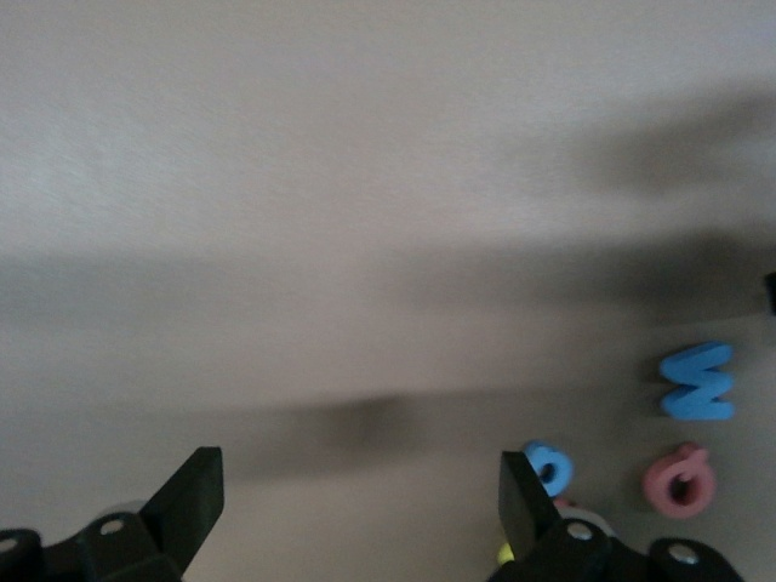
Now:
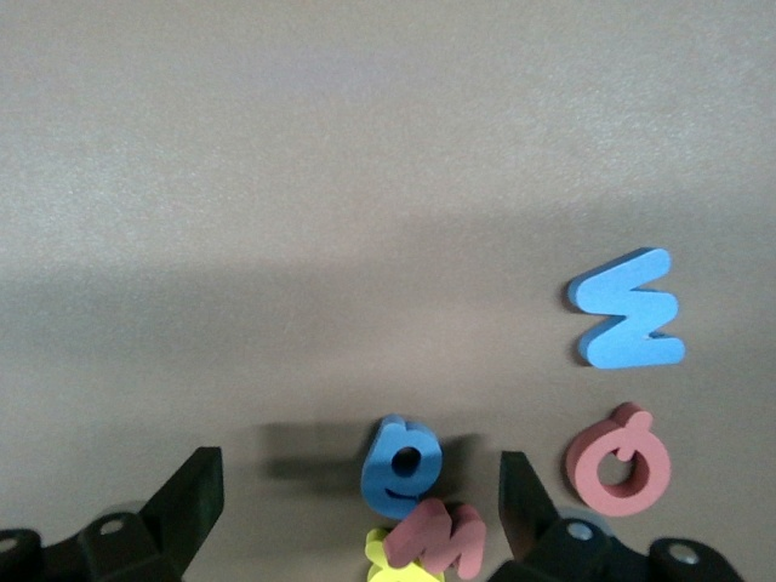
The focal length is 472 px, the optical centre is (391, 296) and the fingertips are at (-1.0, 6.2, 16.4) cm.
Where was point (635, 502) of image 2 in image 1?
[689, 510]
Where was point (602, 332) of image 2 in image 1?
[678, 395]
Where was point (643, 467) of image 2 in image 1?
[697, 487]
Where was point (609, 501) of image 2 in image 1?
[671, 508]
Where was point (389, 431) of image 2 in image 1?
[538, 451]
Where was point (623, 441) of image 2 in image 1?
[686, 469]
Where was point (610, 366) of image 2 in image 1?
[682, 418]
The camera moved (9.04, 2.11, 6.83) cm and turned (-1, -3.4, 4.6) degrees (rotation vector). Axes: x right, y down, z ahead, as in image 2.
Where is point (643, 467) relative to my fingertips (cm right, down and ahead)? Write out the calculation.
Match in image 1: (697, 487)
Lens distortion: small
Corrected for the turn = (697, 487) rotated by (1, 3.4, -4.6) degrees = (751, 458)
Disparity in x = 751 - 643 = 108 px
Pixels from centre = 751 - 391 = 360 px
Depth = (focal length * move right - pixels from centre * move ahead) / disparity = (472 * 9.04 - 360 * 6.83) / 108 = (4266.88 - 2458.8) / 108 = 1808.08 / 108 = 16.7 cm
Right of the camera: about 9.0 cm
Down from the camera: about 6.2 cm
From the fingertips = (right, down, depth) - fingertips = (9.0, 6.2, 16.7) - (-1.0, 6.2, 16.4) = (10.0, 0.0, 0.3) cm
Would closing now pinch that exact spot? no
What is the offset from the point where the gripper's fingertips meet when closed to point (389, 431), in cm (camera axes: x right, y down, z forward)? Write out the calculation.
Match in image 1: (538, 451)
Lens distortion: small
Corrected for the turn = (538, 451) rotated by (1, 3.4, -4.6) degrees = (580, 432)
Disparity in x = 580 - 389 = 191 px
Pixels from centre = 580 - 391 = 189 px
Depth = (focal length * move right - pixels from centre * move ahead) / disparity = (472 * 9.04 - 189 * 6.83) / 191 = (4266.88 - 1290.87) / 191 = 2976.01 / 191 = 15.6 cm
Right of the camera = (x - centre x) * depth / focal length = (389 - 391) * 15.6 / 472 = -0.1 cm
Down from the camera = (y - centre y) * depth / focal length = (431 - 296) * 15.6 / 472 = 4.5 cm
From the fingertips = (right, down, depth) - fingertips = (-0.1, 4.5, 15.6) - (-1.0, 6.2, 16.4) = (0.9, -1.7, -0.8) cm
Would closing now pinch that exact spot? maybe
